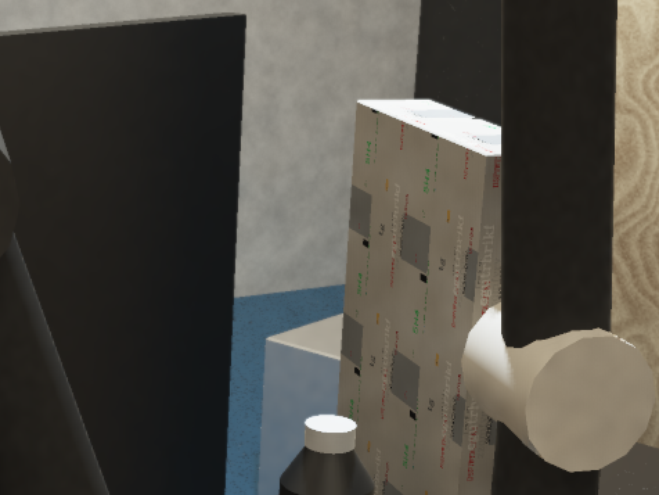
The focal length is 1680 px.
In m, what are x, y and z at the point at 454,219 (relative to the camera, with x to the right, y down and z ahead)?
(0.073, -0.016, 0.983)

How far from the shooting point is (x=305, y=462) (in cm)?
98.4

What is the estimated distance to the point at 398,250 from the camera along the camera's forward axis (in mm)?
1058

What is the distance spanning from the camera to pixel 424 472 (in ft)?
3.392

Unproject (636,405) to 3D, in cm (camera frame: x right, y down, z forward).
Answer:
(16.0, 8.2, 88.4)

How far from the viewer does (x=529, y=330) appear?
0.880 m

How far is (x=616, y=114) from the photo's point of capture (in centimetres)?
142.0

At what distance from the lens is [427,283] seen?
1.021m

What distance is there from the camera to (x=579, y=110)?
0.844m

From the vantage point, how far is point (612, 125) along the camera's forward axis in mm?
864

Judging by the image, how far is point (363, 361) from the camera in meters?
1.115
